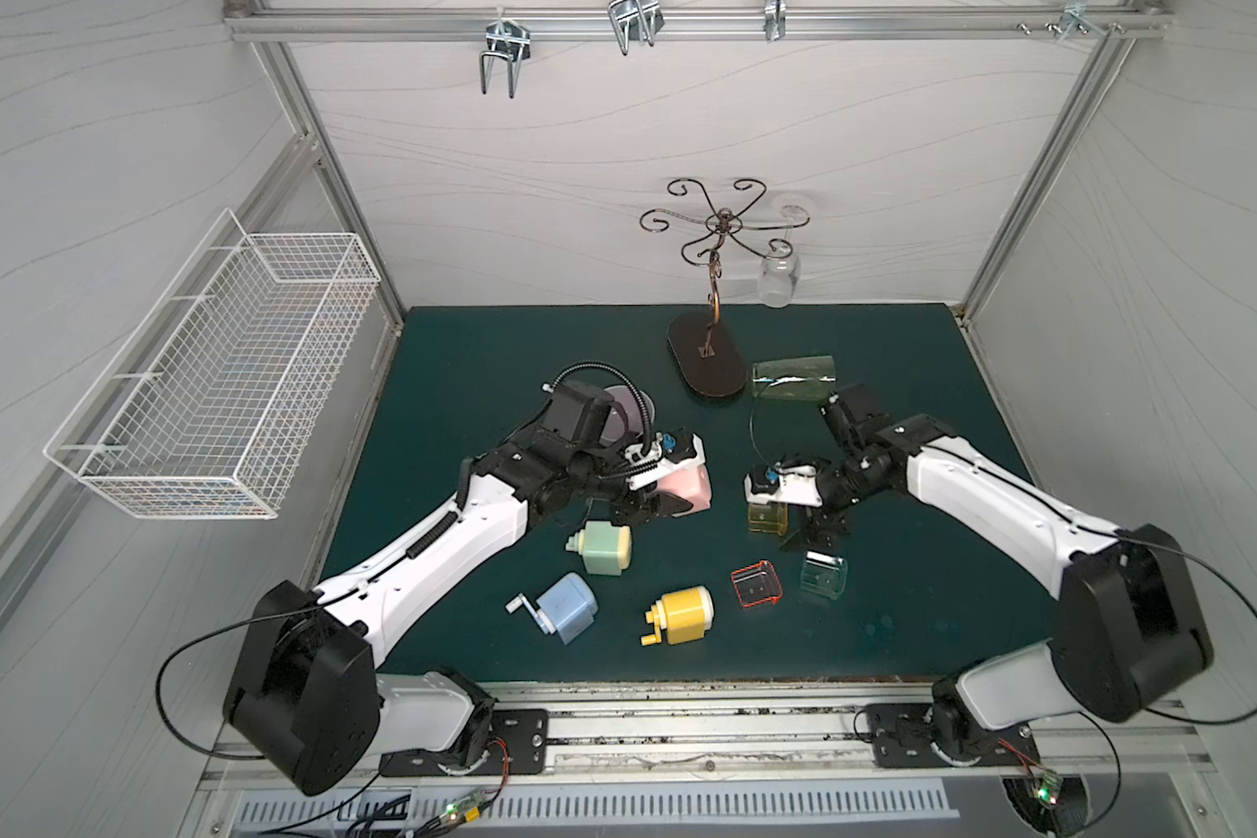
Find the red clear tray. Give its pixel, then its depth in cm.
(758, 584), 87.9 cm
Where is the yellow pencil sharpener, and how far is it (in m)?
(679, 615), 0.774 m
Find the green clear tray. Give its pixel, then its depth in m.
(821, 571), 0.917 m
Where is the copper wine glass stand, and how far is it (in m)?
(707, 347), 1.142 m
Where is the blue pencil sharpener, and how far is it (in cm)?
(569, 607), 78.4 cm
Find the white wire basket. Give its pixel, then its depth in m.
(218, 399), 0.699 m
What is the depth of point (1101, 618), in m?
0.43
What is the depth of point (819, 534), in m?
0.75
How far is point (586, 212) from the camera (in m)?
1.13
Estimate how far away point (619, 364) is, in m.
0.65
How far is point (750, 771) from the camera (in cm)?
73.5
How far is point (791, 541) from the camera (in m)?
0.76
